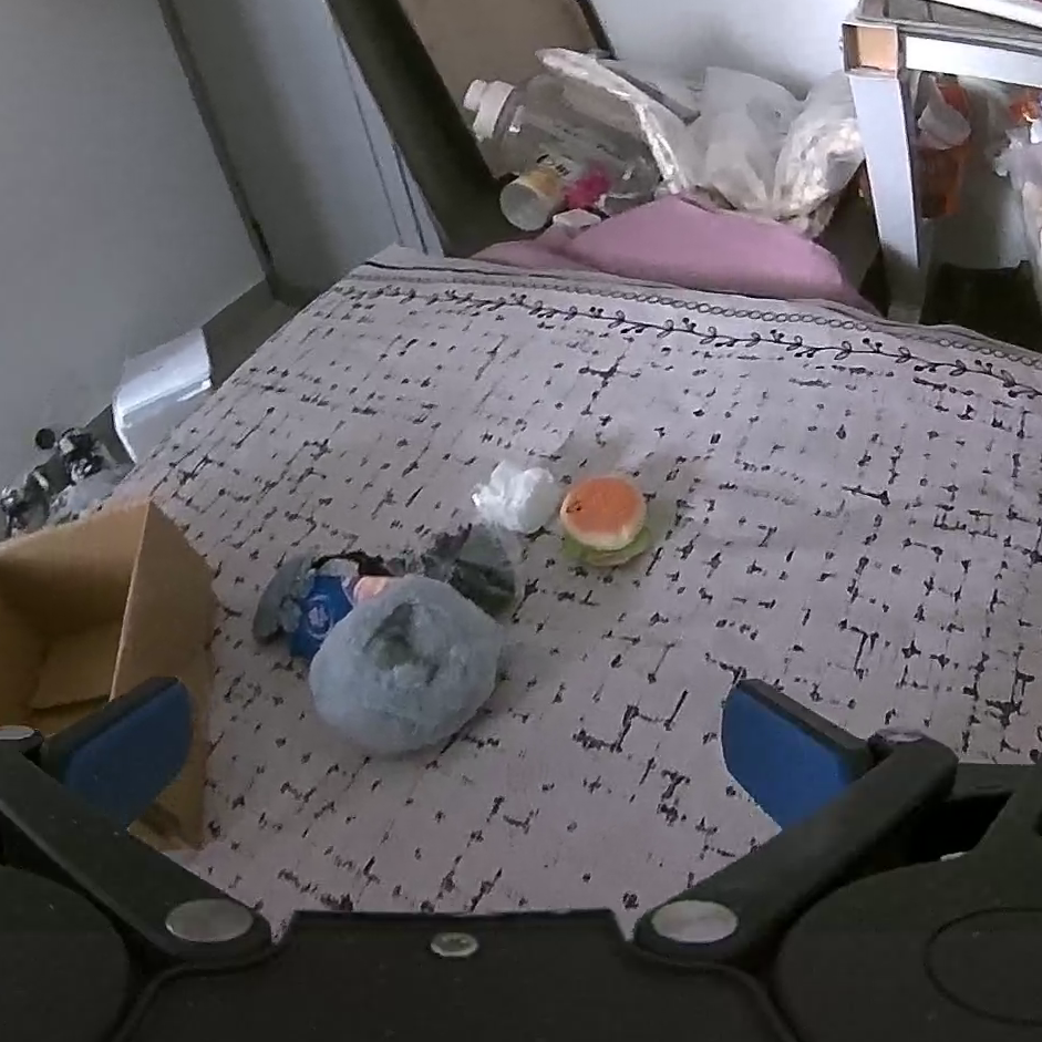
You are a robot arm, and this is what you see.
Keeping the camera still, which direction would the cardboard box at (64, 616) have to move to be centred left-to-right in the image? Choose left or right.
1. right 2. left
1.
Is the fluffy blue plush narrower than 10 cm or not?
1. Yes 2. No
1.
State whether the cardboard box at (64, 616) lies to the right or left of the fluffy blue plush as seen in the image.
1. right 2. left
2.
